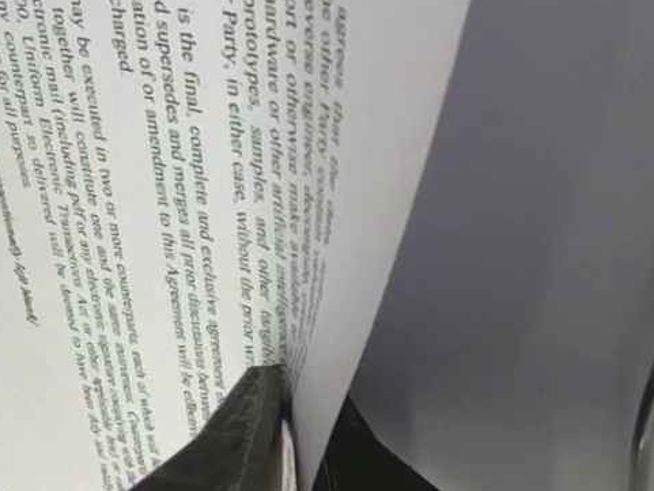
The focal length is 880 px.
- Estimate how far from the lens point column 105, row 216 is. A rough figure will do.
- roughly 164mm
- Report the point-to-point distance between point column 418, row 339 and point column 104, row 260. A rough figure will do.
- roughly 68mm
- Tell me the distance from the viewpoint to point column 392, row 302. A rough figure will do.
- roughly 136mm
- Depth of point column 351, row 358 from the viewer? A rough figure will do.
- roughly 139mm
